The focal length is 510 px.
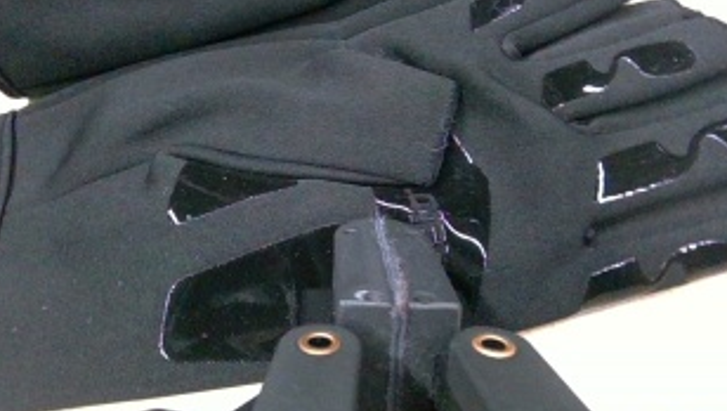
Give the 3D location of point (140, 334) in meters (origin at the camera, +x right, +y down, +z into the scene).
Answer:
(-0.051, 0.029, 0.112)

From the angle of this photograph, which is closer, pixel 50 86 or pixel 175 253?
pixel 175 253

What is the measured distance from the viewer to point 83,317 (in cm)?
11.5

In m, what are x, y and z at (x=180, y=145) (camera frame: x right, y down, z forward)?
(-0.052, -0.017, 0.142)

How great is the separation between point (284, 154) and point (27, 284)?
72 millimetres

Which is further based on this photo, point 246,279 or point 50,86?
point 50,86

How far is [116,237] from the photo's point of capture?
125 millimetres

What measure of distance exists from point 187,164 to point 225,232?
2.8cm

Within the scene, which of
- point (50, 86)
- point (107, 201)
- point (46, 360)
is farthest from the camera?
point (50, 86)

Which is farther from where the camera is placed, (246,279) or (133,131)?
(133,131)

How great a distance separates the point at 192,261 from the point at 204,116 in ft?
0.161

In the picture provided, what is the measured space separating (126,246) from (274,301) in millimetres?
42

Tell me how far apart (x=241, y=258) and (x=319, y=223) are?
0.78 inches

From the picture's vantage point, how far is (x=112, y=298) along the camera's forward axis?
4.59 inches

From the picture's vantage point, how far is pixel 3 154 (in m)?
0.146

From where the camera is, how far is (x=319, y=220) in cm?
11.9

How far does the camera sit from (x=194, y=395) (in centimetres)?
10.6

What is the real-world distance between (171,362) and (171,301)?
14 millimetres

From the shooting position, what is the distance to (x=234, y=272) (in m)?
0.116

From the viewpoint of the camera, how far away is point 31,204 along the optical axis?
0.444ft

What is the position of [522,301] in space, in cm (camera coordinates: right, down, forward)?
(3.5, 2.2, 11.7)

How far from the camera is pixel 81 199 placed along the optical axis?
134mm

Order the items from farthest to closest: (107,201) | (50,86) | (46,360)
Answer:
1. (50,86)
2. (107,201)
3. (46,360)
